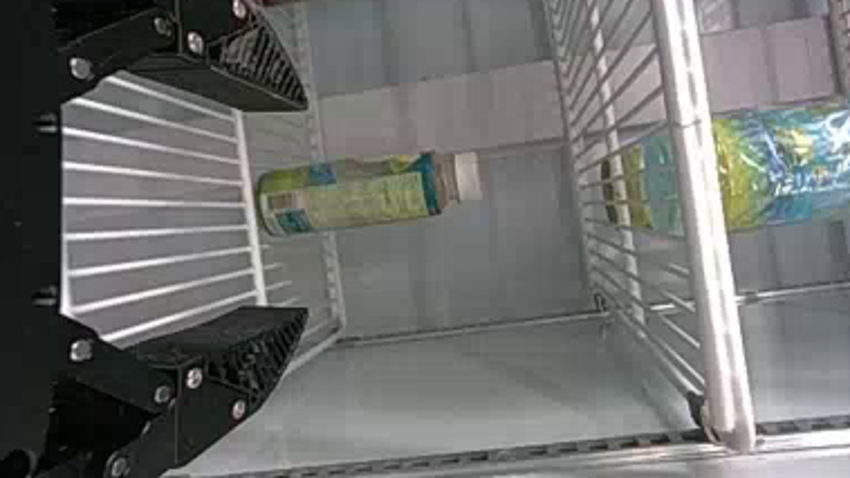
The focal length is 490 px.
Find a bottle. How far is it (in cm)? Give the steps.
Pixel: (337, 194)
Edge pixels: (260, 204), (478, 177)
Apparent size = sqrt((478 - 260)^2 + (204 - 177)^2) = 220 px
Real size: about 17.4 cm
Distance = focal length * real size / apparent size = 490 * 17.4 / 220 = 38.8 cm
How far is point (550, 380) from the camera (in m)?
0.334
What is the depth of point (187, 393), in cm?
12.0
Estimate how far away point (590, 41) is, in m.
0.351
